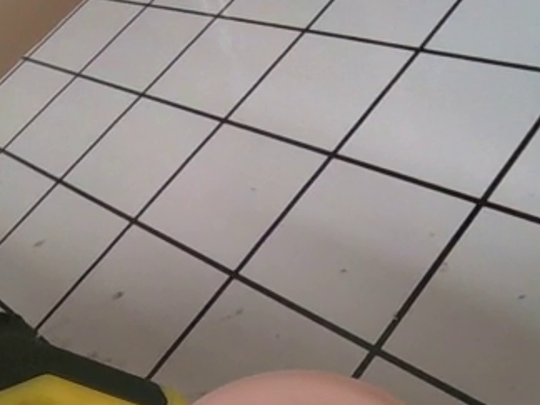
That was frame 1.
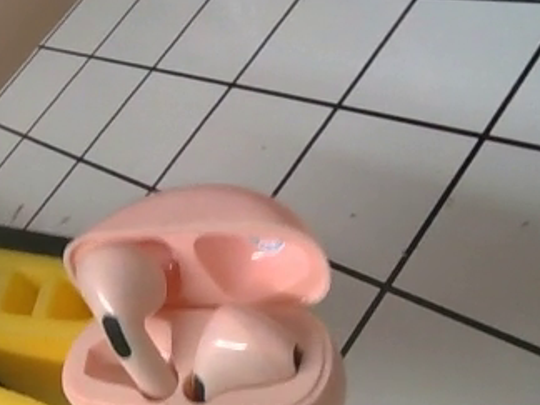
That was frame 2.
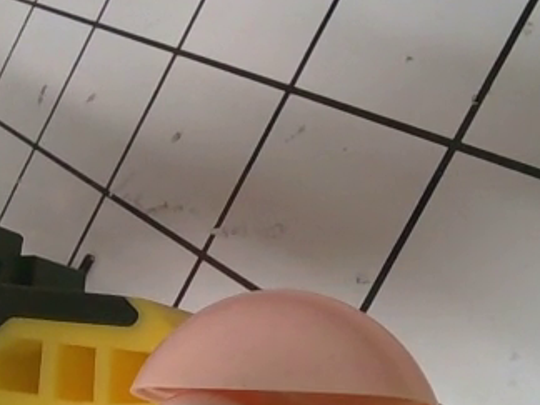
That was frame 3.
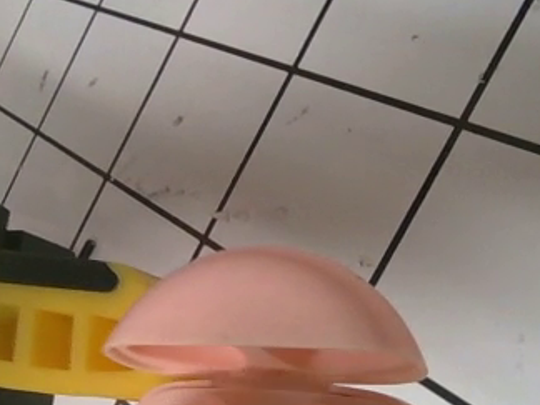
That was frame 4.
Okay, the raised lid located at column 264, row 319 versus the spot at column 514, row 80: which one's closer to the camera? It's the raised lid located at column 264, row 319.
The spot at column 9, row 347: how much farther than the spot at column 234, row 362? Around 2.3 cm deeper.
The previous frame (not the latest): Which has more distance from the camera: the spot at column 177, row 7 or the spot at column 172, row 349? It would be the spot at column 177, row 7.
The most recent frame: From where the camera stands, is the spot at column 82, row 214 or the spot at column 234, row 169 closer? Pretty sure it's the spot at column 234, row 169.
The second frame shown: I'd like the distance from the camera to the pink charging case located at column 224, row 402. Somewhere near 9.9 cm.
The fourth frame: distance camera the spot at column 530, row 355 24.4 cm.
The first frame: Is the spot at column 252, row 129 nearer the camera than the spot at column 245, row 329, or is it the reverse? The spot at column 245, row 329 sits closer.
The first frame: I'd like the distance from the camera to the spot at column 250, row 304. About 36.8 cm from the camera.
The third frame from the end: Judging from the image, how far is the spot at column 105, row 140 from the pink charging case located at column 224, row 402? Just about 45.7 cm.
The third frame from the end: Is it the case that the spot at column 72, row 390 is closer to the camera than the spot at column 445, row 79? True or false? true
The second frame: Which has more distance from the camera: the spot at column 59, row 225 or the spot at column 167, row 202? The spot at column 59, row 225 is the more distant one.
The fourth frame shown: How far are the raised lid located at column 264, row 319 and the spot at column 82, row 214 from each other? roughly 35.0 cm
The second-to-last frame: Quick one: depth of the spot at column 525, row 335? About 25.4 cm.
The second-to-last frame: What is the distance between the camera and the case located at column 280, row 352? 9.6 cm.
